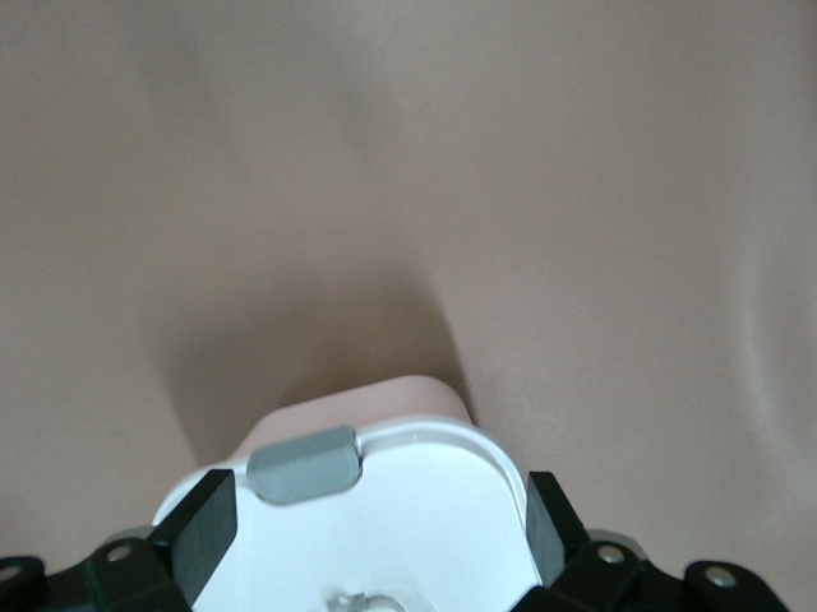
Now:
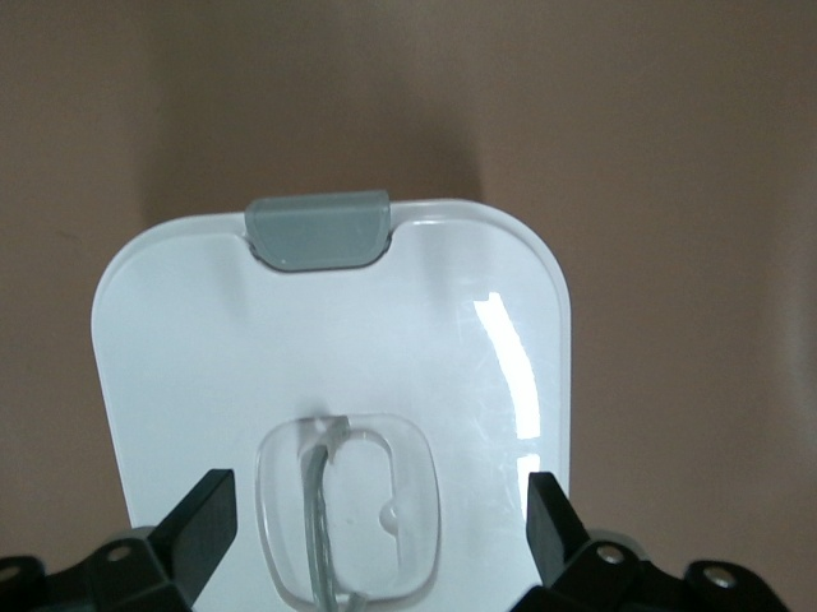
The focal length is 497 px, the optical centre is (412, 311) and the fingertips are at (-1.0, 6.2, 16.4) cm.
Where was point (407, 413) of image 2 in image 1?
[410, 582]
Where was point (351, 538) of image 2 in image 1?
out of view
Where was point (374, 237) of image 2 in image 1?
[348, 469]
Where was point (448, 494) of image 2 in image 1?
out of view
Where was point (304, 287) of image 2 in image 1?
[303, 514]
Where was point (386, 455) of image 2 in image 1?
out of view
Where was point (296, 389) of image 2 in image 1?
[316, 582]
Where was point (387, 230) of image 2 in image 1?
[357, 460]
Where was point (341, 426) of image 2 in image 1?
[359, 599]
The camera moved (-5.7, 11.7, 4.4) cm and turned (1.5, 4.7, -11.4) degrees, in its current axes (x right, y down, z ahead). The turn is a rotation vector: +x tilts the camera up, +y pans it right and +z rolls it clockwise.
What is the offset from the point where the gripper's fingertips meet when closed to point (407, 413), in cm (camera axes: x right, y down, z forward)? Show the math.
Match in image 1: (410, 582)
Lens distortion: small
Corrected for the turn = (410, 582) rotated by (-1.5, -4.7, 11.4) degrees = (313, 591)
Disparity in y = 591 − 413 = 178 px
Pixels from centre = 591 − 311 = 280 px
Depth = (focal length × move down − pixels from centre × move ahead) ÷ disparity = (497 × 11.7 − 280 × 4.4) ÷ 178 = (5814.9 − 1232) ÷ 178 = 4582.9 ÷ 178 = 25.7 cm
Right of the camera = (x − centre x) × depth ÷ focal length = (407 − 412) × 25.7 ÷ 497 = -0.3 cm
Down from the camera = (y − centre y) × depth ÷ focal length = (413 − 311) × 25.7 ÷ 497 = 5.3 cm
From the fingertips = (right, down, depth) − fingertips = (-0.3, 5.3, 25.7) − (-1.0, 6.2, 16.4) = (0.7, -0.9, 9.3) cm
Between the fingers? no
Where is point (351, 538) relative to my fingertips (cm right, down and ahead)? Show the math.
Match in image 1: out of view, so can't triangulate
Depth ≈ 26.8 cm
Right of the camera = (x − centre x) × depth ÷ focal length = (351 − 412) × 26.8 ÷ 497 = -3.3 cm
Down from the camera = (y − centre y) × depth ÷ focal length = (538 − 311) × 26.8 ÷ 497 = 12.2 cm
From the fingertips = (right, down, depth) − fingertips = (-3.3, 12.2, 26.8) − (-1.0, 6.2, 16.4) = (-2.3, 6.0, 10.4) cm
Between the fingers? no
